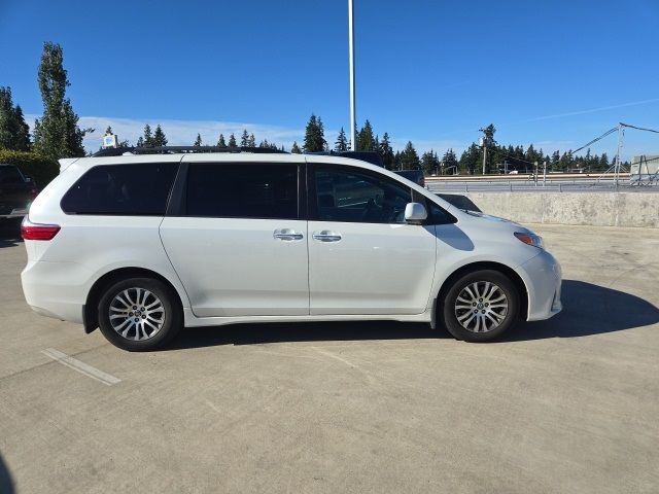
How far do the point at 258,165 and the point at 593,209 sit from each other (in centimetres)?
1084

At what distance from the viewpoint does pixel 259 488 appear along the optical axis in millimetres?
2562

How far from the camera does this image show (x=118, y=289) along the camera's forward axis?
4.37 m

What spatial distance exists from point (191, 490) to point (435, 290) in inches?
108

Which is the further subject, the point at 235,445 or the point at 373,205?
the point at 373,205

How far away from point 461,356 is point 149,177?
10.8 ft

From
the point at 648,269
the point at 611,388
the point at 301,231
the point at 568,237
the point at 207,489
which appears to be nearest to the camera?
the point at 207,489

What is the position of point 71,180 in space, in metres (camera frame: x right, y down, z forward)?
(-2.37, -0.61, 4.42)

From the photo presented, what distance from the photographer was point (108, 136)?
17375mm

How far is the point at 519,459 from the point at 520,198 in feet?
39.6

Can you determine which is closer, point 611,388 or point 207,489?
point 207,489

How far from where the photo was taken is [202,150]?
15.5 ft

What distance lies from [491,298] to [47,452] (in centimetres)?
370

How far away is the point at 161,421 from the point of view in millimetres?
3227

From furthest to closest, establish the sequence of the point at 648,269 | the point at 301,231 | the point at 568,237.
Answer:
the point at 568,237 → the point at 648,269 → the point at 301,231

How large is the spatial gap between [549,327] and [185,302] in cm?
367

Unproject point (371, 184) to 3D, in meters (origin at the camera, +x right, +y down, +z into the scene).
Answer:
(0.40, -0.59, 4.59)

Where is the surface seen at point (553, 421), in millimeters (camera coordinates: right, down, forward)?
(1478, 1151, 3182)

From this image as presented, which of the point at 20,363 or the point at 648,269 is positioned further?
the point at 648,269

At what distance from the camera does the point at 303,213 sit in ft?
14.5

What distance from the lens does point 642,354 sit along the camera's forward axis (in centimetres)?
429

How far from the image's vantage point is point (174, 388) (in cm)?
371

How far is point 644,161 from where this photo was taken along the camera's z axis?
29.1m
